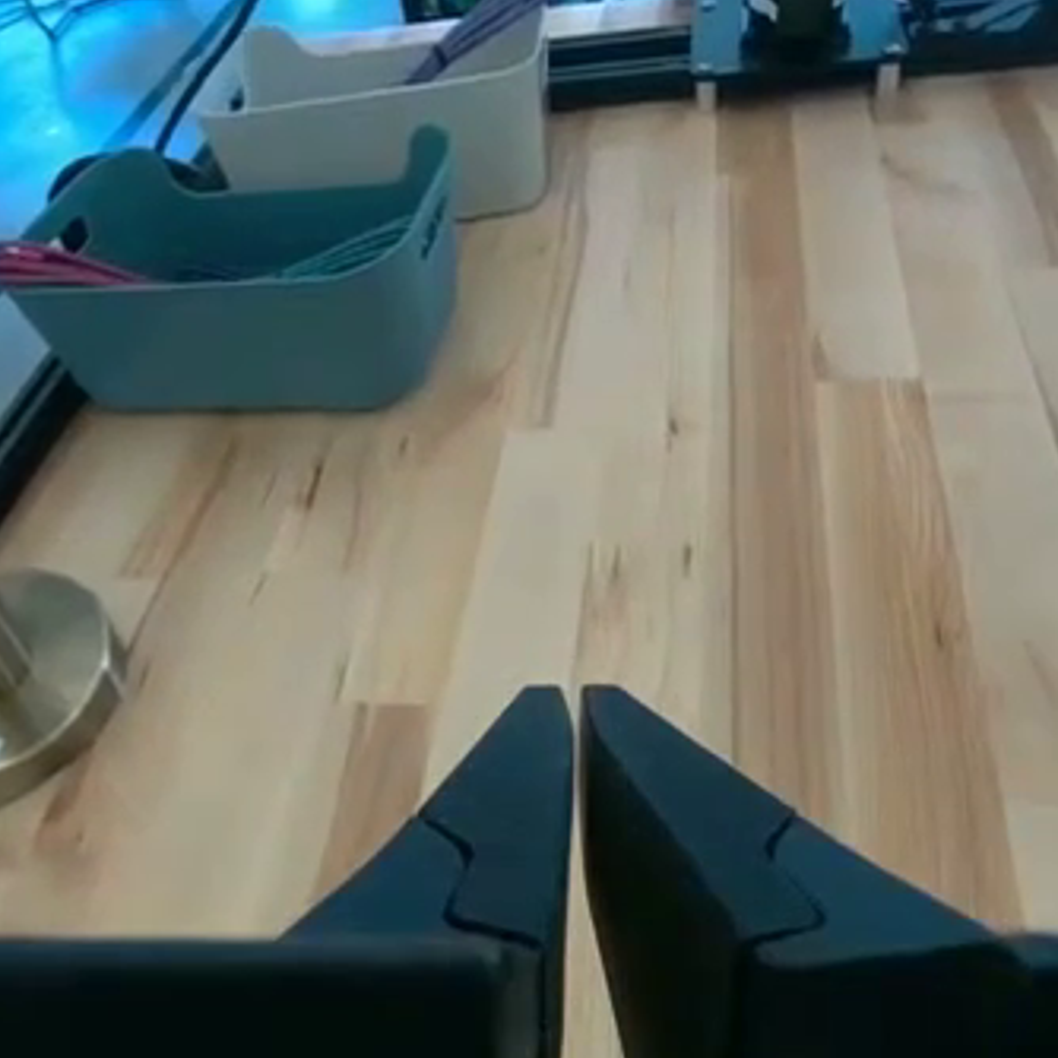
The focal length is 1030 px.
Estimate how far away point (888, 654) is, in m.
0.346
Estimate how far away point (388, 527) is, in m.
0.432
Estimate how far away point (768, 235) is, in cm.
53.4
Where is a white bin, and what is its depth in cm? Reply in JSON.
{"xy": [318, 134], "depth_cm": 54.1}
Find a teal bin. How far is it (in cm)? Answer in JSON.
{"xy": [239, 334], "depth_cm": 45.5}
